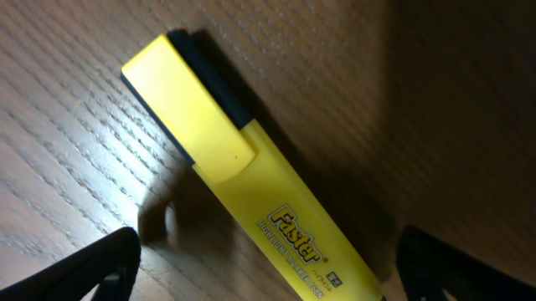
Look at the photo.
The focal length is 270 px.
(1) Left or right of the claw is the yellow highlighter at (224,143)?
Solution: left
